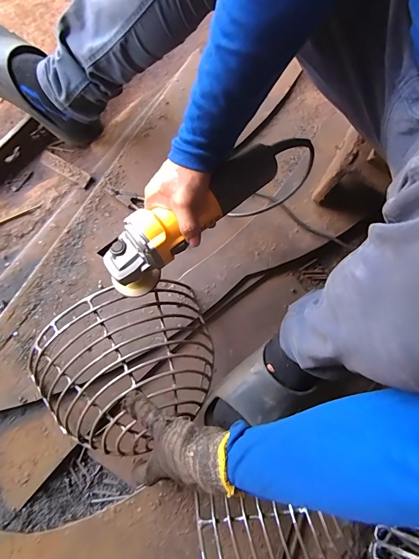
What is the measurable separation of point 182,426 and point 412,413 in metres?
0.253

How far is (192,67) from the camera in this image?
2.211ft

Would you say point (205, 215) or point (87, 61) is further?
point (87, 61)

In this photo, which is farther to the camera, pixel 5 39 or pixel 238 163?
pixel 5 39

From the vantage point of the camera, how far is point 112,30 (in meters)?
0.470

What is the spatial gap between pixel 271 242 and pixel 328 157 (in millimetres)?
196

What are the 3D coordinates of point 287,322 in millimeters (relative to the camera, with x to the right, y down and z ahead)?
(106, 58, 466)

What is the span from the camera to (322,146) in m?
0.655

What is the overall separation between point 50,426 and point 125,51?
567mm

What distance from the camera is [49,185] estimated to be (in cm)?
63.9

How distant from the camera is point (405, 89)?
0.353m

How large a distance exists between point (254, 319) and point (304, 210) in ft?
0.738

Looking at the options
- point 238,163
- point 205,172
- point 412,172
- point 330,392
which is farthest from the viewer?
point 330,392

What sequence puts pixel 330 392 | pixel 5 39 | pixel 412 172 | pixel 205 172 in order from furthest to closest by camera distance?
pixel 5 39
pixel 330 392
pixel 205 172
pixel 412 172

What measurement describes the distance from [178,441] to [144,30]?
0.529 m

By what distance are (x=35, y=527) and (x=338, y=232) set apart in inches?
26.78

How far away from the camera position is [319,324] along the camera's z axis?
1.091 ft

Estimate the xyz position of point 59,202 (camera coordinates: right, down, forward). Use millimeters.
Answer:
(-275, -142, 631)

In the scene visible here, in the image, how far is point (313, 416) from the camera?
32.1 cm

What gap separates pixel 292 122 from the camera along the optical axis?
27.22 inches

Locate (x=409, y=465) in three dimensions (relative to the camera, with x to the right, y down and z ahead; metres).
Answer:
(0.133, 0.124, 0.229)

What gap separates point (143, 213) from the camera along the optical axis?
1.427 ft

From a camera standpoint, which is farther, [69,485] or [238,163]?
[69,485]
